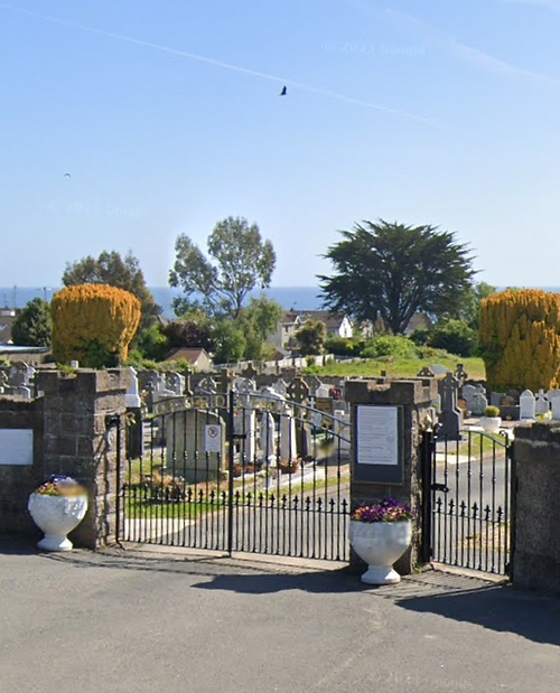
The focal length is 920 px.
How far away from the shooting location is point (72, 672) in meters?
7.10

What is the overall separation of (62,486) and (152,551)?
1.34 metres

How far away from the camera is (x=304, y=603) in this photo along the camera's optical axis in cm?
883

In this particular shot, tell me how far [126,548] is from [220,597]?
250 centimetres

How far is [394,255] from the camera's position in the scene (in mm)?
77688

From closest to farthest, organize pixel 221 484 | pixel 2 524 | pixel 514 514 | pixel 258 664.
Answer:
pixel 258 664 → pixel 514 514 → pixel 2 524 → pixel 221 484

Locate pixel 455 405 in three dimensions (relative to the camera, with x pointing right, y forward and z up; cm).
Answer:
(504, 2631, -171)

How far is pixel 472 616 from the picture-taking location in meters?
8.37

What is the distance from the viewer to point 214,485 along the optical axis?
1698 cm

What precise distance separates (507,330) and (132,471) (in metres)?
22.0

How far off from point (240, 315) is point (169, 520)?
5788 cm

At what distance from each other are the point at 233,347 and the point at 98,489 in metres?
47.9

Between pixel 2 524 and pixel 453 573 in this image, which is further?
pixel 2 524

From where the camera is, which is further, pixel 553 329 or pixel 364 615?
pixel 553 329

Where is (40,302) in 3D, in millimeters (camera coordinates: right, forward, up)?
(-17017, 65188, 3109)

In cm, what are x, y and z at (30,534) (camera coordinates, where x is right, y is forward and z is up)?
(-313, 1152, -237)

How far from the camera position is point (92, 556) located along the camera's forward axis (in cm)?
1068

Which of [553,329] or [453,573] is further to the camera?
[553,329]

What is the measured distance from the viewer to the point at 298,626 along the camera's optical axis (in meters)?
8.16

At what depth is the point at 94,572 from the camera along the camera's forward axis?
9.95m

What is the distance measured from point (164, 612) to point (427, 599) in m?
2.54

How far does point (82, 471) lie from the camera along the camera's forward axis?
11102 millimetres

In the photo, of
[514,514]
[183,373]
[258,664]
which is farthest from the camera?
[183,373]
